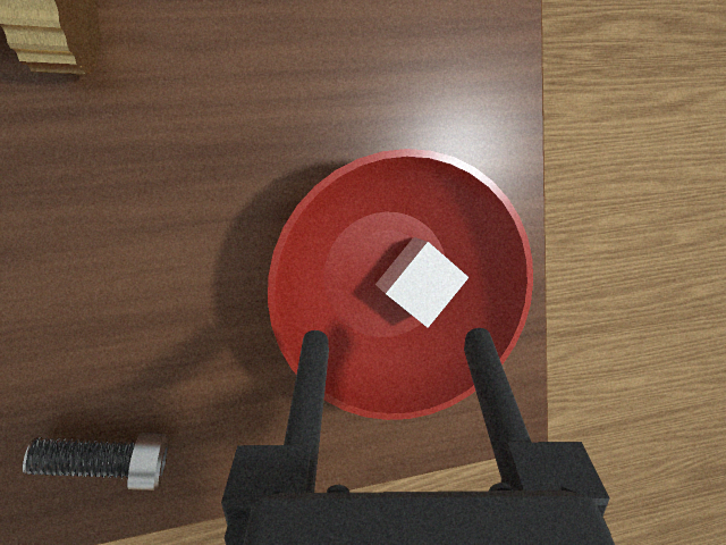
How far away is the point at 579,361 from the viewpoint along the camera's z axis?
1.322 metres

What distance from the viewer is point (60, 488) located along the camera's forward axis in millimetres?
228

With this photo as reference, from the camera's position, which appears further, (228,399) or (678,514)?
(678,514)

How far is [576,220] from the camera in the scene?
48.94 inches

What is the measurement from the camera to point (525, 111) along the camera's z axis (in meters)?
0.243

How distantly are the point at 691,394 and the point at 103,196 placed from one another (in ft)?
5.550

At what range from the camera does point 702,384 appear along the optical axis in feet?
4.688

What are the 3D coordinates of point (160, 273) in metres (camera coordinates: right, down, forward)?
(-0.094, 0.000, 0.220)

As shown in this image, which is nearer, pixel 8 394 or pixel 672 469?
pixel 8 394

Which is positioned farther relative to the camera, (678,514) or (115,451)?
(678,514)

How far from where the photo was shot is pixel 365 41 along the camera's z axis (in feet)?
0.725

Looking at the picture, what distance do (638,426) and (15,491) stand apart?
62.07 inches

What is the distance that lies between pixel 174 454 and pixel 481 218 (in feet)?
0.627

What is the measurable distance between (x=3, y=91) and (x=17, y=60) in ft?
0.045

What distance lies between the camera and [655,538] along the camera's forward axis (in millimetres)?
1500

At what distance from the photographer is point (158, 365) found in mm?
228

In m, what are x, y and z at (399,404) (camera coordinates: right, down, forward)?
(0.017, 0.061, 0.220)
